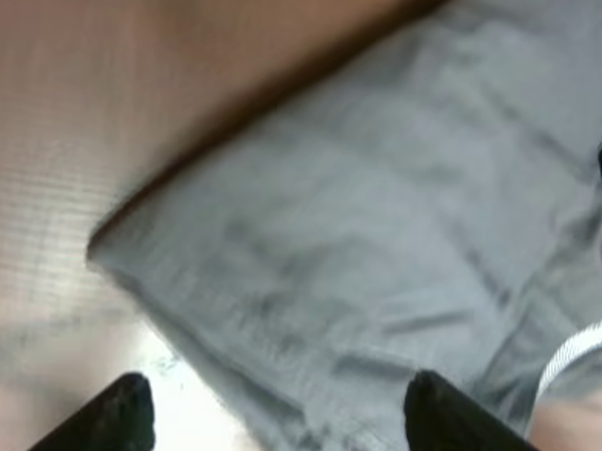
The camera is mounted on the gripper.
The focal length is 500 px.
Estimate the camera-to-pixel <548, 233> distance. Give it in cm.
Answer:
31.9 centimeters
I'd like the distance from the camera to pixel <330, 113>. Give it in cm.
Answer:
25.8 centimeters
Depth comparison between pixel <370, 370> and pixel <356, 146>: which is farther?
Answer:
pixel <370, 370>
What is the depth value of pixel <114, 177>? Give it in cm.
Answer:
23.9 centimeters
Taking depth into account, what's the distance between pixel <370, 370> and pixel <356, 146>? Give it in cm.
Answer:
13.7 centimeters
